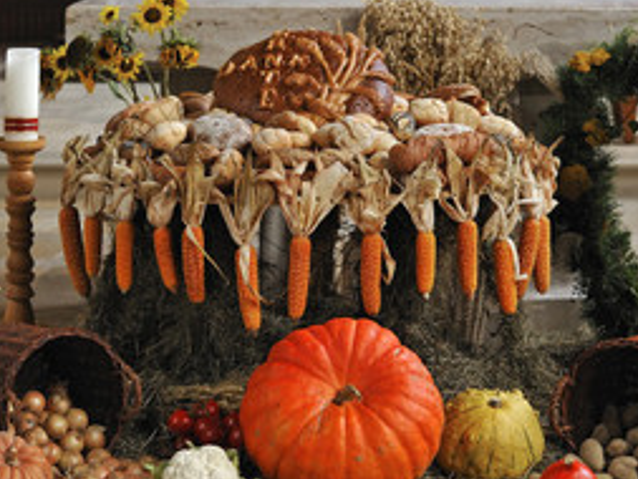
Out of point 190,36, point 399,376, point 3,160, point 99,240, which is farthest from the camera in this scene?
point 3,160

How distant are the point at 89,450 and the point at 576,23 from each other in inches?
131

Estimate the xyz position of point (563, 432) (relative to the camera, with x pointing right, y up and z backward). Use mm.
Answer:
(593, -468, -4750)

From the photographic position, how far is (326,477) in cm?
431

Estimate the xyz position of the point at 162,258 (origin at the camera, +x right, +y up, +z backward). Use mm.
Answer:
(-394, -48, -4962)

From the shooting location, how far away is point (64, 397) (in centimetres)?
477

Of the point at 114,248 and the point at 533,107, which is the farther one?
the point at 533,107

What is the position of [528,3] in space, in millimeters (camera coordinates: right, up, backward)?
(802, 902, -7574)

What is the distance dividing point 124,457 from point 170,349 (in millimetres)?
541

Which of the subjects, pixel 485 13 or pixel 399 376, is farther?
pixel 485 13

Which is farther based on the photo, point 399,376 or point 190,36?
point 190,36

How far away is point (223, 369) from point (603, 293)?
1.11 meters

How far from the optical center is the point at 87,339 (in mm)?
4830

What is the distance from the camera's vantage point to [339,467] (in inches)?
169

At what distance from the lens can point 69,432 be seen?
183 inches

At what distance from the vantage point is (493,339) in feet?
17.4

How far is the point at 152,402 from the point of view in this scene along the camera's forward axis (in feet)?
16.6

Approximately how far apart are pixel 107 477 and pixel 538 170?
1.48 metres

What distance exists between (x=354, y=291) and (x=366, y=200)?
13.7 inches

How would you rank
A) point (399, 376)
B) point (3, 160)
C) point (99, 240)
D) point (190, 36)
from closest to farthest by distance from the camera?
1. point (399, 376)
2. point (99, 240)
3. point (190, 36)
4. point (3, 160)

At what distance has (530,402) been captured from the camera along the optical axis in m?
5.19

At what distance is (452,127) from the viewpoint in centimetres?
505

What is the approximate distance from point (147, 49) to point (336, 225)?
243cm
